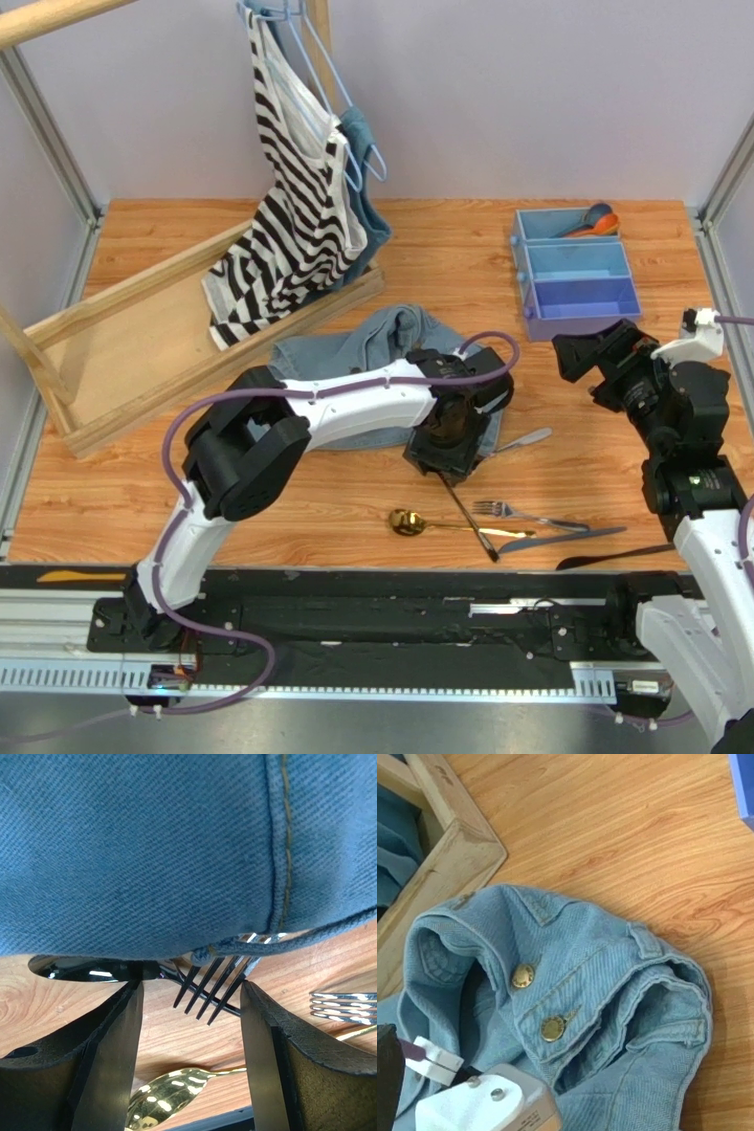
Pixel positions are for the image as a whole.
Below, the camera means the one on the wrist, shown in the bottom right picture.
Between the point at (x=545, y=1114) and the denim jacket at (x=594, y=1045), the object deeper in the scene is the denim jacket at (x=594, y=1045).
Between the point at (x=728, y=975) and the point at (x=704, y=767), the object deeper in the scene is the point at (x=704, y=767).
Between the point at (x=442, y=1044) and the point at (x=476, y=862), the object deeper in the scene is the point at (x=476, y=862).
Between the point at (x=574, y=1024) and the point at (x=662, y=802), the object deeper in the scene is the point at (x=662, y=802).
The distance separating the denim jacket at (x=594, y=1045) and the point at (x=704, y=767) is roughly 8.0 inches.
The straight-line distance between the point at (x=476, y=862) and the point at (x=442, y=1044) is 6.4 inches.
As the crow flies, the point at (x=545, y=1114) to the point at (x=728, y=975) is 5.8 inches.
